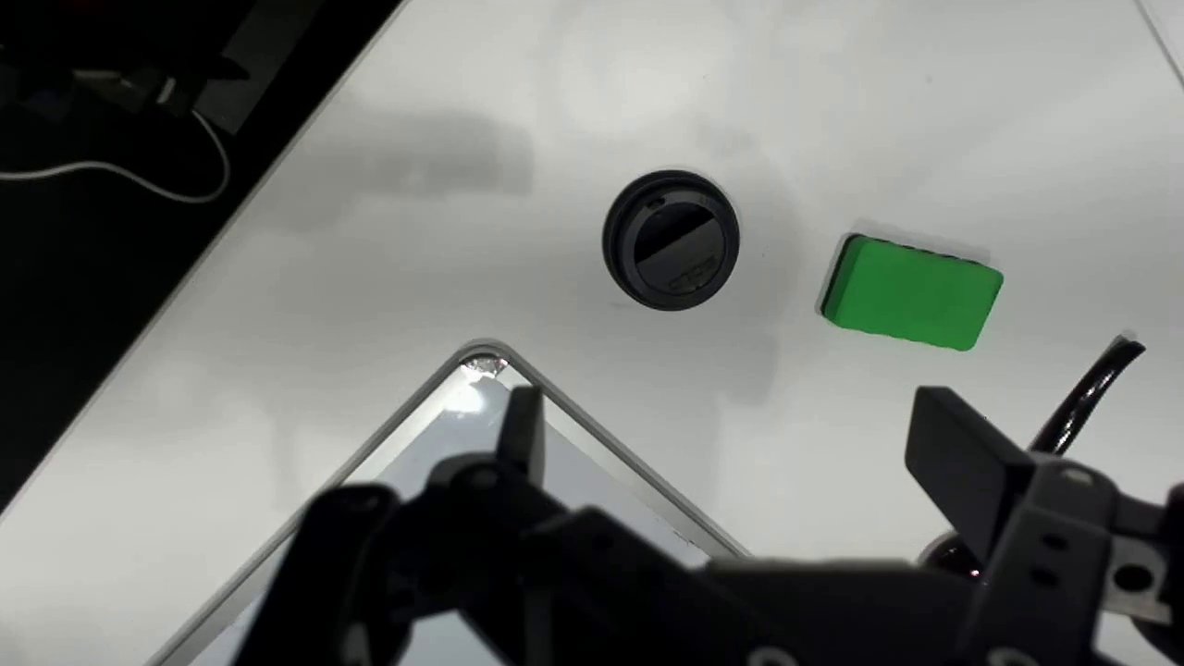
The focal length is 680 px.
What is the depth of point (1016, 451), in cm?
12.7
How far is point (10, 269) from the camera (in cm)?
91.1
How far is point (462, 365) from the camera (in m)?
0.395
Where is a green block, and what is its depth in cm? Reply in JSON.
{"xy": [916, 294], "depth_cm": 41.1}
